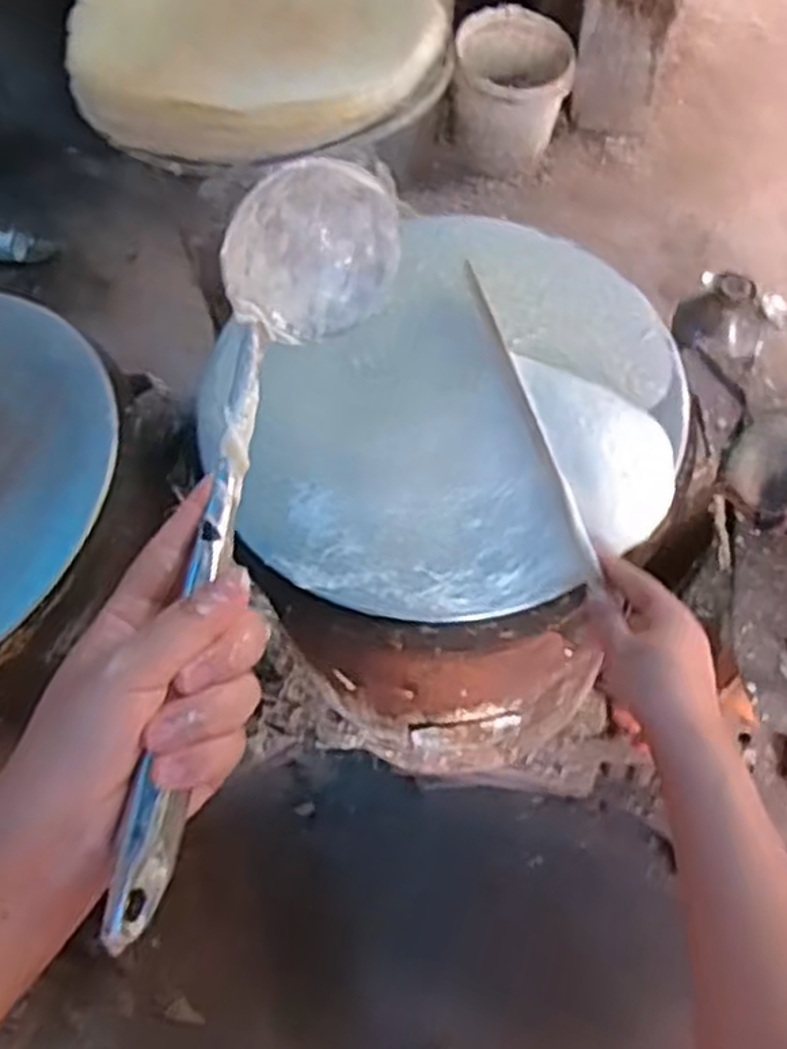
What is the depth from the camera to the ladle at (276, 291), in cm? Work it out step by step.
Edges: (386, 179), (100, 947)
Physical size across the view ≈ 35.3 cm
Size in pixels = √((386 − 100)² + (947 − 179)²) = 820 px
Focal length ≈ 880 px
Distance = focal length × physical size ÷ size in pixels = 880 × 35.3 ÷ 820 = 37.9 cm
